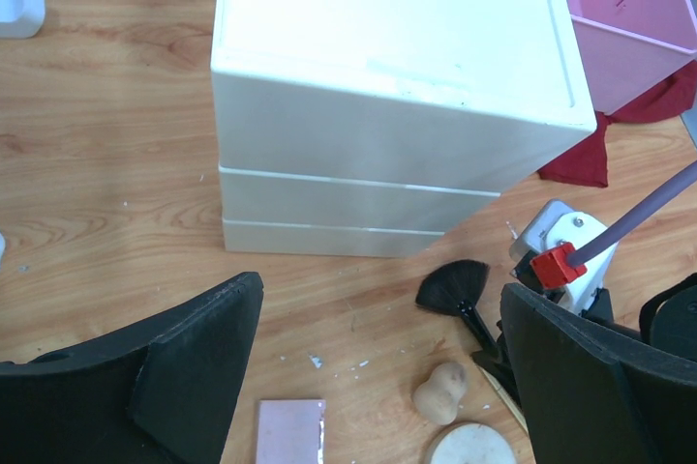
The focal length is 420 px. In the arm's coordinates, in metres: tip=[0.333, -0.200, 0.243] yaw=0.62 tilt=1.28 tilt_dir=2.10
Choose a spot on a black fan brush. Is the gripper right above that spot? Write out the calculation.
Black fan brush: at (450, 290)
Where the gripper would land: (300, 355)
Offset right in the image ≈ 0.134 m
Offset up in the image ≈ 0.066 m
Image right, in the arm's axes = (cos(yaw), sin(yaw)) = (cos(0.62), sin(0.62)) = (0.814, 0.581)
Image up, in the arm's axes = (-sin(yaw), cos(yaw)) = (-0.581, 0.814)
Move = offset right × image right + offset up × image up = 0.134 × (0.814, 0.581) + 0.066 × (-0.581, 0.814) = (0.071, 0.132) m
Goal = tip + move = (0.333, -0.200) + (0.071, 0.132) = (0.404, -0.068) m
Distance to move = √(0.071² + 0.132²) = 0.150 m
Lined up (within 0.02 m)? 0.150 ≥ 0.02, so no
